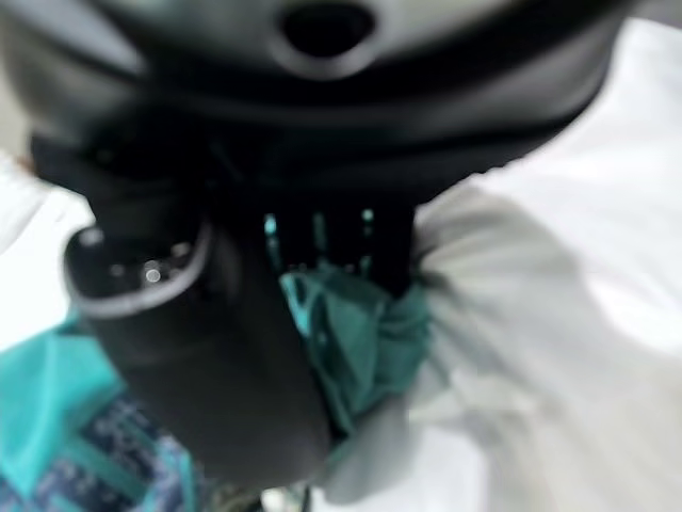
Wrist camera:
Work out how far the spot at (x=643, y=339) is from the camera's viewpoint. Give it in centimetres. Tell me briefly.
=> Depth: 10 cm.
Tell me how far into the scene the spot at (x=621, y=342) sits, measured from the camera. Give it in centimetres. Answer in a sentence.
=> Its depth is about 10 cm.
In this picture, how far from the camera is the spot at (x=660, y=450) in centimetres? Tell me briefly.
=> Depth: 8 cm.
How far is the spot at (x=142, y=100) located from the spot at (x=309, y=333) in centimetres? Tell me briefly.
=> ~7 cm
